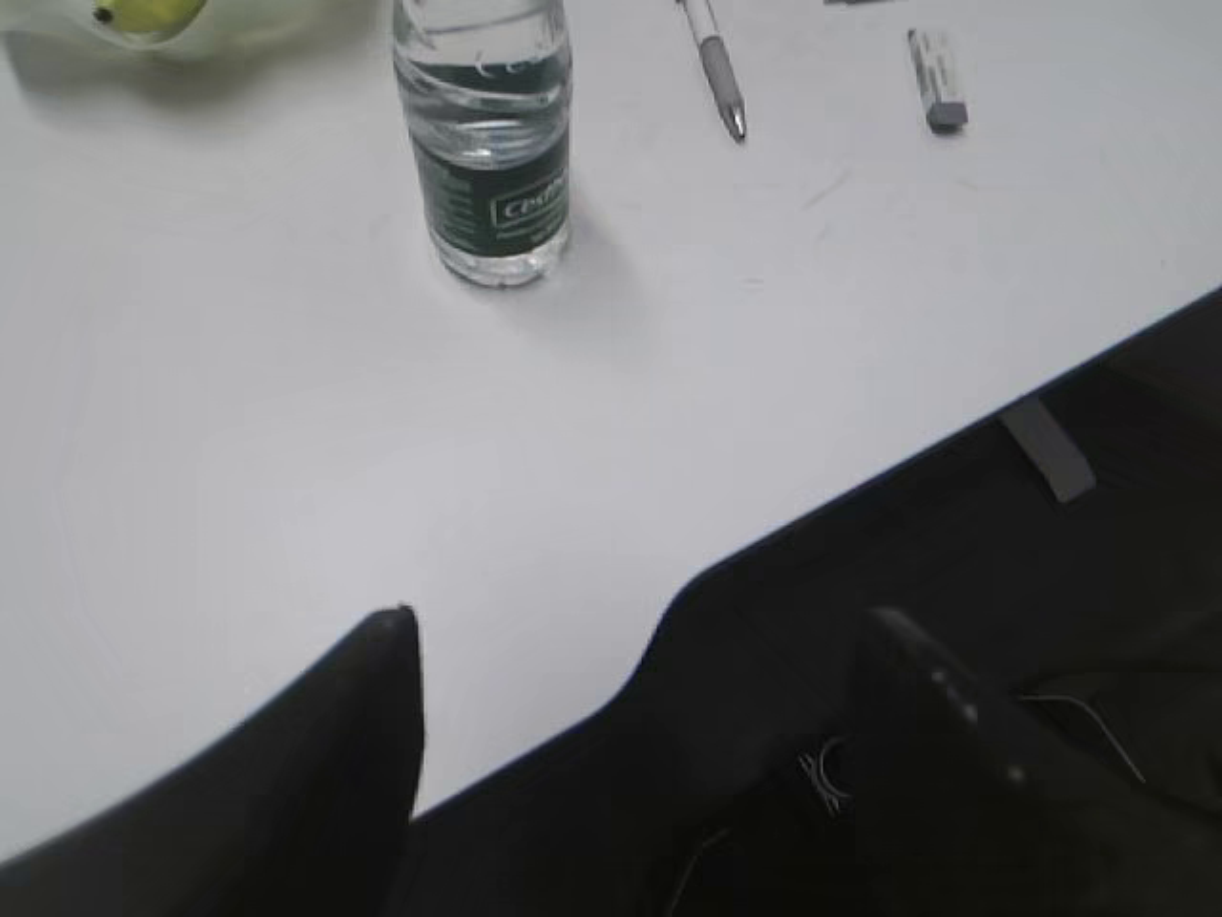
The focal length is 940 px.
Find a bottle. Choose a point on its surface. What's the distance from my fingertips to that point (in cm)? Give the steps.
Where the fingertips would meet: pixel (632, 699), depth ≈ 12.0 cm
Bottle: pixel (491, 144), depth ≈ 30.3 cm
Forward = object depth - fingertip depth = 30.3 - 12.0 = 18.3 cm
Right of the fingertips ≈ -4.1 cm
Down from the fingertips ≈ -12.5 cm
Straight-line distance = √(forward² + right² + down²) = √(18.3² + (-4.1)² + (-12.5)²) = 22.5 cm
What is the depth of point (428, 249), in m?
0.391
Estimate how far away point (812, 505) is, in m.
0.353
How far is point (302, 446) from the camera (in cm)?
35.3
